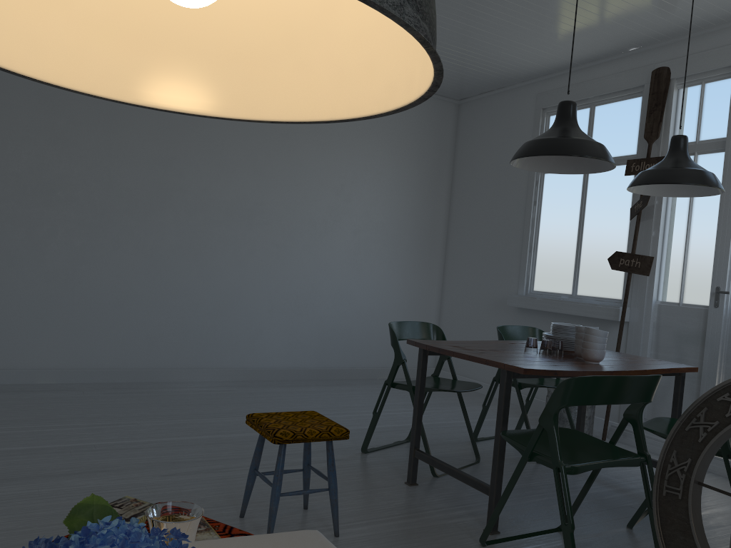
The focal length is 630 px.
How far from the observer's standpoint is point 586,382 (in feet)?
9.15

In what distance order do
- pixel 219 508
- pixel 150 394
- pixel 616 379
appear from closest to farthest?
1. pixel 616 379
2. pixel 219 508
3. pixel 150 394

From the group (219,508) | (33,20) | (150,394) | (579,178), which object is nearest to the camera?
(33,20)

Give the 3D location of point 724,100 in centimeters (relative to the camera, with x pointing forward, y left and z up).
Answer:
(533, -302, 156)

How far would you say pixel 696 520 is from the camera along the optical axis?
269 cm

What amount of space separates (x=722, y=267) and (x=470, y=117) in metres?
3.89

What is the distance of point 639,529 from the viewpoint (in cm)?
366

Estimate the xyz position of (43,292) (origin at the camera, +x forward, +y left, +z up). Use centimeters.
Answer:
(601, 306, -6)

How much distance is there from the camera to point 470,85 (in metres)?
7.64

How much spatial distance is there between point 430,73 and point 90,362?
6277 mm

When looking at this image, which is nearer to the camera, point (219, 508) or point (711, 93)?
point (219, 508)

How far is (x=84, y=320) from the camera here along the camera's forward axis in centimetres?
622

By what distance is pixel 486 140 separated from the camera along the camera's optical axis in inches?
308

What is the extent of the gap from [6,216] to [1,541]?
3.84 m

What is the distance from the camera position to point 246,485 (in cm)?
332

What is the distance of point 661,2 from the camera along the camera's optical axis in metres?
5.01

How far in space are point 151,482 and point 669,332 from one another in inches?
175

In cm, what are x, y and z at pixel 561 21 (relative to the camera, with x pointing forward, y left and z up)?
(553, -171, 231)

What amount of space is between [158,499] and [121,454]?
2.76ft

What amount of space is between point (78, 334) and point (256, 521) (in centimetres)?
374

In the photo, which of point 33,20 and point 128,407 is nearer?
point 33,20

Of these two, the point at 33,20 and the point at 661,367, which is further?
the point at 661,367

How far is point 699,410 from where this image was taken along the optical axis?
9.16 ft
